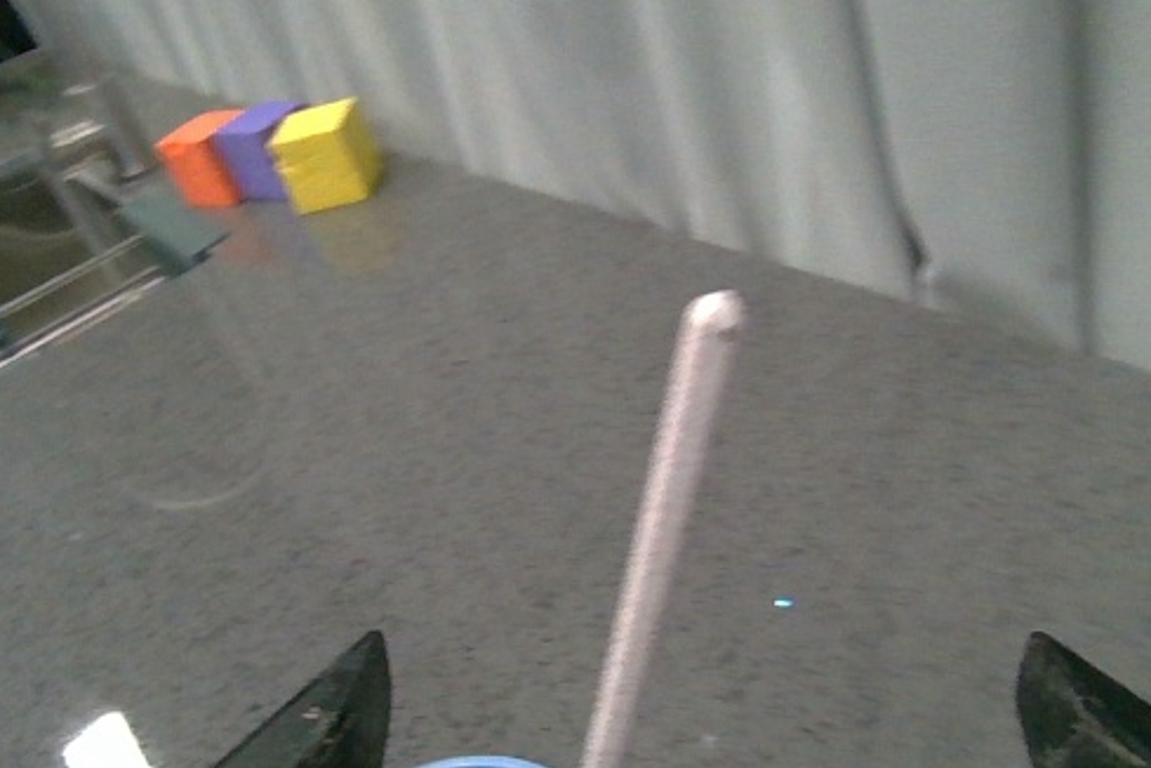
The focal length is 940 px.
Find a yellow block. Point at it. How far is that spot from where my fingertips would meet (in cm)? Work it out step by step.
Where the fingertips would meet: at (684, 657), depth ~ 10.0 cm
Yellow block: at (323, 151), depth ~ 69.5 cm
Forward = object depth - fingertip depth = 69.5 - 10.0 = 59.5 cm
Right of the fingertips ~ -22.2 cm
Down from the fingertips ~ -24.2 cm
Distance = sqrt(forward**2 + right**2 + down**2) = sqrt(59.5**2 + (-22.2)**2 + (-24.2)**2) = 68.0 cm
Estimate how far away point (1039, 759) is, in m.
0.096
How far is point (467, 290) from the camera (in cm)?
58.4
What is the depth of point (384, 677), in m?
0.094
